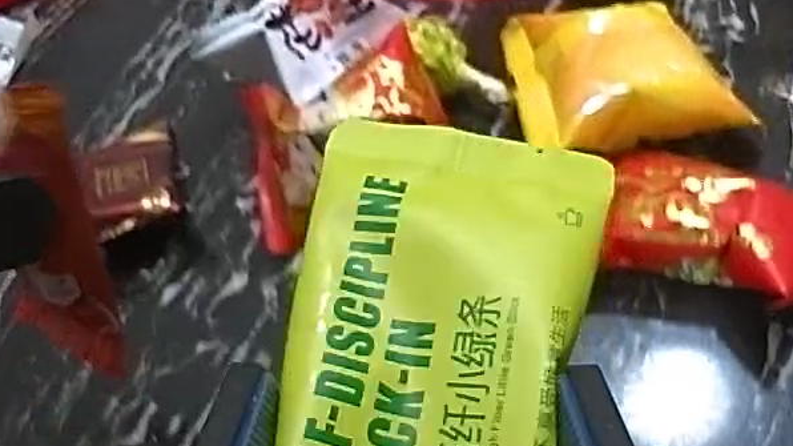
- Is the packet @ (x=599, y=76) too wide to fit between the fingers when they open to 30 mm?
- Yes
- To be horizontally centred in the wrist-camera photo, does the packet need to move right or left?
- Left
